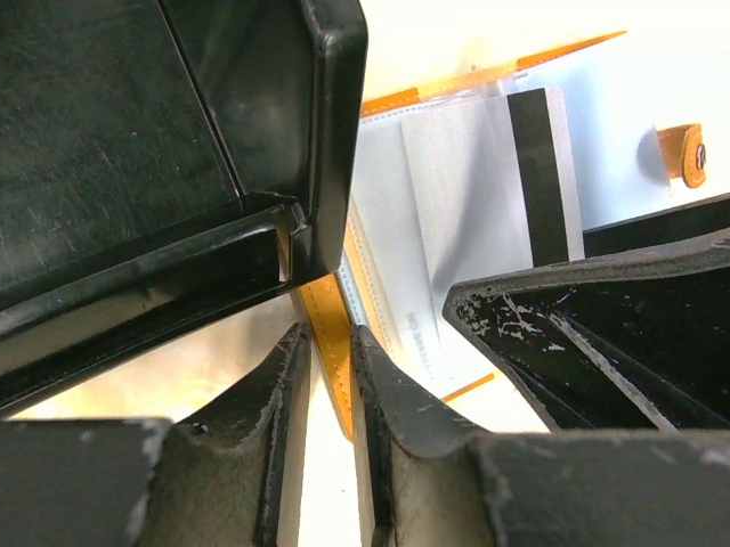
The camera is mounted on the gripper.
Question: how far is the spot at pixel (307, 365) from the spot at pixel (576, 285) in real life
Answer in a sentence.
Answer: The distance from the spot at pixel (576, 285) to the spot at pixel (307, 365) is 7 centimeters.

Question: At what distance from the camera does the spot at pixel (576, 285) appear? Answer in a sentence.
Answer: The picture puts the spot at pixel (576, 285) at a depth of 12 centimeters.

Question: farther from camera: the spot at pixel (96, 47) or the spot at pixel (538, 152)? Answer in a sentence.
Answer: Of the spot at pixel (96, 47) and the spot at pixel (538, 152), the more distant from the viewpoint is the spot at pixel (538, 152).

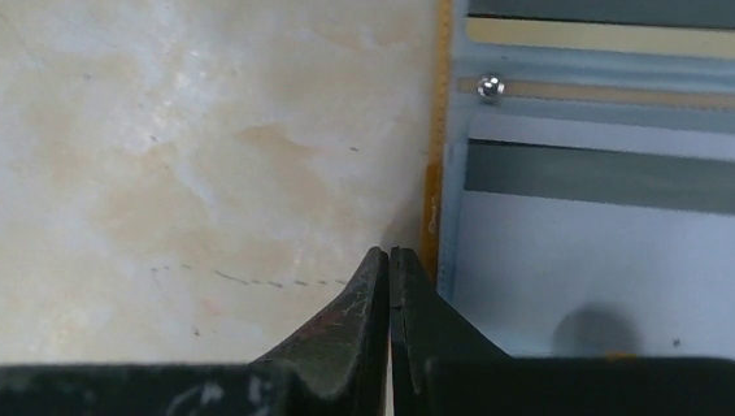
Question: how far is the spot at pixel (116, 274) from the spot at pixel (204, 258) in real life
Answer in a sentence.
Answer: The distance from the spot at pixel (204, 258) to the spot at pixel (116, 274) is 3 centimeters.

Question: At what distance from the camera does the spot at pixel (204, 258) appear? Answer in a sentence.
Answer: The picture puts the spot at pixel (204, 258) at a depth of 16 centimeters.

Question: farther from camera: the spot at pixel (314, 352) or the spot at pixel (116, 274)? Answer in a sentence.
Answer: Of the spot at pixel (314, 352) and the spot at pixel (116, 274), the more distant from the viewpoint is the spot at pixel (116, 274).

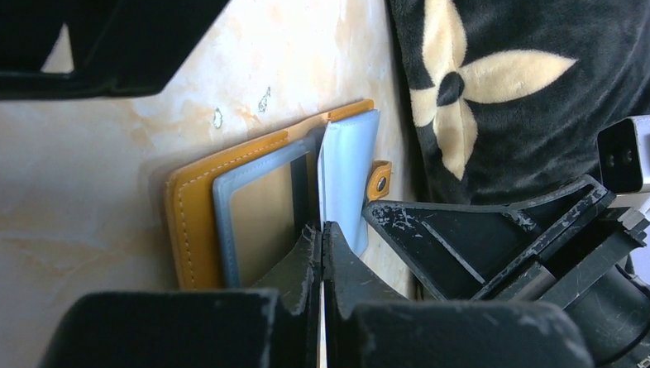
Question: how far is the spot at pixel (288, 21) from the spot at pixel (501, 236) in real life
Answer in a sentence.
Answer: The distance from the spot at pixel (501, 236) to the spot at pixel (288, 21) is 15 centimeters.

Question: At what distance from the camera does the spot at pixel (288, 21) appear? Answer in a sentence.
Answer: The picture puts the spot at pixel (288, 21) at a depth of 14 centimeters.

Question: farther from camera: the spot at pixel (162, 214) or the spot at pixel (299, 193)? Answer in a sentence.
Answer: Of the spot at pixel (162, 214) and the spot at pixel (299, 193), the more distant from the viewpoint is the spot at pixel (299, 193).

